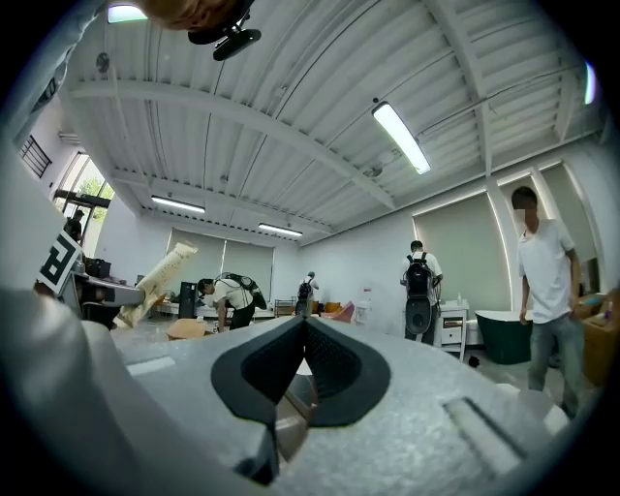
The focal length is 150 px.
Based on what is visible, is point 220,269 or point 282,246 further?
point 282,246

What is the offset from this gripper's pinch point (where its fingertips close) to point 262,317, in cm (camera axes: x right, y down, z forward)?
(-147.2, 228.5, 424.2)

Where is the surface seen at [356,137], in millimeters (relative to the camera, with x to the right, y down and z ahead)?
(600, -1347, 1544)

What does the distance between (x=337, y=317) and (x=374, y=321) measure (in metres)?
1.090

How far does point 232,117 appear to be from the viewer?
3.593 feet

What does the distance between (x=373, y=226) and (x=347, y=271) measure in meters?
1.355

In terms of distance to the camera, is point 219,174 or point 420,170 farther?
point 219,174

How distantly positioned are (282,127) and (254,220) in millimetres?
2966

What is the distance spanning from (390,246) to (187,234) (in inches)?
219.73

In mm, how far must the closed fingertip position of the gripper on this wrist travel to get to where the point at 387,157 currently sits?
2024

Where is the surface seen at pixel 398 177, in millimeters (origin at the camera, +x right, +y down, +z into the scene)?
(1578, -1169, 2188)

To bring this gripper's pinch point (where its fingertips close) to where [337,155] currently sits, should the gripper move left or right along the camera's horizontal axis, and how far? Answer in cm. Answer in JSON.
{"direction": "right", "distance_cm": 41.9}

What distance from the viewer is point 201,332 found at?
59.31 inches

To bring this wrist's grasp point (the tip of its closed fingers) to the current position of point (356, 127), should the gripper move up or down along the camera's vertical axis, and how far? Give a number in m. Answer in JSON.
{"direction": "up", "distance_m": 1.443}

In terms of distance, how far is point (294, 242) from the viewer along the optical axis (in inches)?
220.78

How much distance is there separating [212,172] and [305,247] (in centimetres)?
392.2

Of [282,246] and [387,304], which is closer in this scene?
[387,304]

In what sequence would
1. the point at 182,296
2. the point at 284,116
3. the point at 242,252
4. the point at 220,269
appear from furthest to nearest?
the point at 242,252
the point at 220,269
the point at 182,296
the point at 284,116

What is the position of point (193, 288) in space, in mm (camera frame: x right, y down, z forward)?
(-2623, 993, 2792)

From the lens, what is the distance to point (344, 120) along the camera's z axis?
1.347m

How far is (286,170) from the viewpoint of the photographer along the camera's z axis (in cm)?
218.1

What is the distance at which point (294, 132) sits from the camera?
1.451 metres

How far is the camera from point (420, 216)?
8.509ft

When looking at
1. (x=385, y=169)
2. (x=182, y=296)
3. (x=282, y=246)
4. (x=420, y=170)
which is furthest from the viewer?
(x=282, y=246)

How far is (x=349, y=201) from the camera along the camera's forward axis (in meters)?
2.976

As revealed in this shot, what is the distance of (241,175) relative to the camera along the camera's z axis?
7.296 ft

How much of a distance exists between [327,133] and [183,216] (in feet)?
14.649
